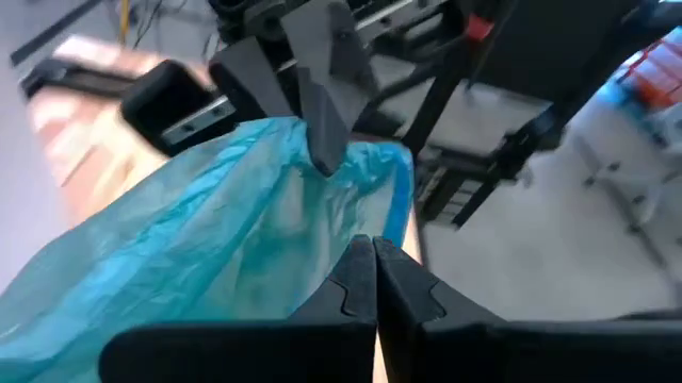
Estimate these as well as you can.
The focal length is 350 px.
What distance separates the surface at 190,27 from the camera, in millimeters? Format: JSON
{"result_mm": 2301}
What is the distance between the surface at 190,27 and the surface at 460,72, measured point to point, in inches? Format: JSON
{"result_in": 90.1}
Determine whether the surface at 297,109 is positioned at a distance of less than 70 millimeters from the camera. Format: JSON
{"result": false}
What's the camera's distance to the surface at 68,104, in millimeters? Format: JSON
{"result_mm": 627}
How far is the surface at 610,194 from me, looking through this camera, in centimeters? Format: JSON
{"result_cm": 239.0}
